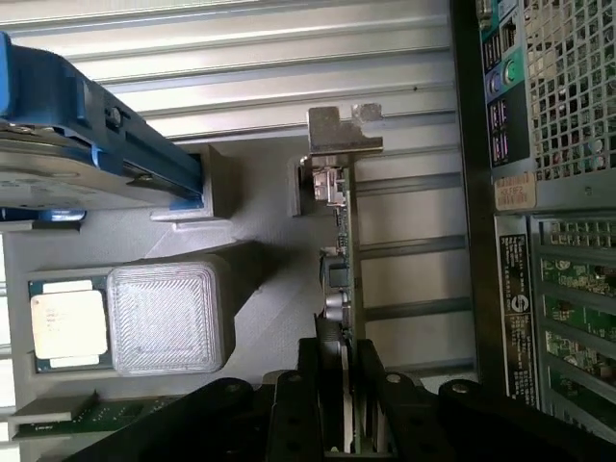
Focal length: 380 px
Point (396, 80) is how far from the camera, in cm? No need to be exact.
24
Point (78, 169) is how far from the camera, in cm? No need to be exact.
12
Point (240, 195) is how far from the camera, in cm? No need to be exact.
24
